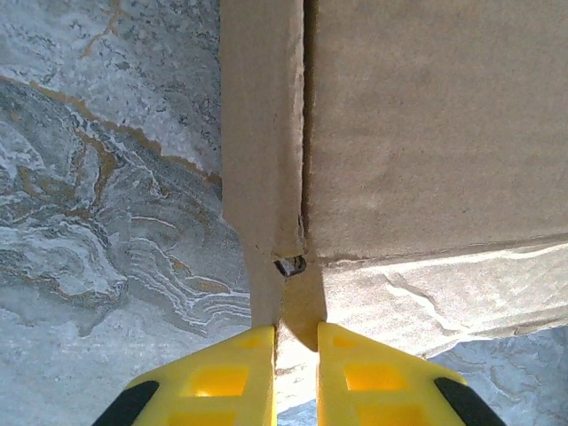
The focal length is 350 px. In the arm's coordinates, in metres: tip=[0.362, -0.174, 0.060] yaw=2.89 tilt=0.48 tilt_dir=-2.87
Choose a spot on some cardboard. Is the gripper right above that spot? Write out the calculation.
Cardboard: pixel (395, 129)
Where the gripper would land: (285, 335)
Error right in the picture ≈ 0.029 m
Error up in the picture ≈ 0.056 m
Picture right, in the arm's axes = (cos(yaw), sin(yaw)) = (cos(2.89), sin(2.89)) = (-0.969, 0.249)
Picture up, in the arm's axes = (-sin(yaw), cos(yaw)) = (-0.249, -0.969)
Move = error right * picture right + error up * picture up = 0.029 * (-0.969, 0.249) + 0.056 * (-0.249, -0.969) = (-0.042, -0.047) m
Target = tip + move = (0.362, -0.174) + (-0.042, -0.047) = (0.320, -0.221) m
Length of the move = sqrt((-0.042)^2 + (-0.047)^2) = 0.063 m
Lined up (within 0.02 m)? 0.063 >= 0.02, so no
